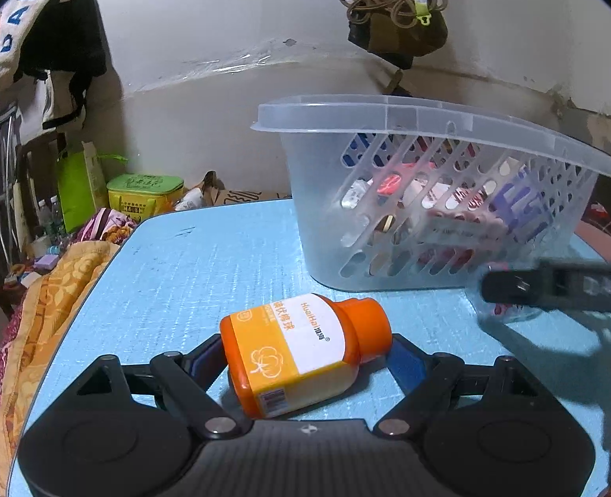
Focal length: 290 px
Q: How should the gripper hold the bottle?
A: Grip it gently but firmly around its sides so it doesn't slip or get crushed.
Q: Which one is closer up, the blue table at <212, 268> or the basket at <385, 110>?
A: The basket.
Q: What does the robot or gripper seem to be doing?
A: Picking up or placing a bottle
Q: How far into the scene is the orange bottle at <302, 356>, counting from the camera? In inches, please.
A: Approximately 4.4in.
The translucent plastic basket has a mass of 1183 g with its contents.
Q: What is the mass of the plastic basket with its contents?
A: 1183 g
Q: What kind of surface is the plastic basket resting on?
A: It is resting on a light blue tabletop.
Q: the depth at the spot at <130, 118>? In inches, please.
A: Approximately 33.4in.
